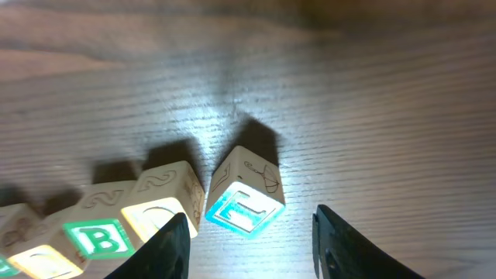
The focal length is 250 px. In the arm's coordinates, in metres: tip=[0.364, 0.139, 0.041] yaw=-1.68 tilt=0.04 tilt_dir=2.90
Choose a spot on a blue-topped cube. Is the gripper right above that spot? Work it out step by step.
Blue-topped cube: pixel (245, 201)
Going straight down, the gripper lands at: (245, 189)
Error right in the picture ≈ 0.000 m
Error up in the picture ≈ -0.007 m
Picture right, in the arm's axes = (cos(yaw), sin(yaw)) = (cos(-1.68), sin(-1.68)) = (-0.109, -0.994)
Picture up, in the arm's axes = (-sin(yaw), cos(yaw)) = (0.994, -0.109)
Move = error right × picture right + error up × picture up = 0.000 × (-0.109, -0.994) + (-0.007) × (0.994, -0.109) = (-0.007, 0.001) m
Target = tip + move = (0.364, 0.139) + (-0.007, 0.001) = (0.357, 0.140) m
Length of the move = √((-0.007)² + 0.001²) = 0.007 m
Lined up (within 0.02 m)? 0.007 < 0.02, so yes
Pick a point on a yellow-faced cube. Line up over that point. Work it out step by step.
Yellow-faced cube: pixel (167, 194)
Going straight down, the gripper lands at: (245, 189)
Error right in the picture ≈ -0.039 m
Error up in the picture ≈ -0.005 m
Picture right, in the arm's axes = (cos(yaw), sin(yaw)) = (cos(-1.68), sin(-1.68)) = (-0.109, -0.994)
Picture up, in the arm's axes = (-sin(yaw), cos(yaw)) = (0.994, -0.109)
Move = error right × picture right + error up × picture up = -0.039 × (-0.109, -0.994) + (-0.005) × (0.994, -0.109) = (-0.001, 0.039) m
Target = tip + move = (0.364, 0.139) + (-0.001, 0.039) = (0.363, 0.178) m
Length of the move = √((-0.001)² + 0.039²) = 0.039 m
Lined up already (within 0.02 m)? 0.039 ≥ 0.02, so no
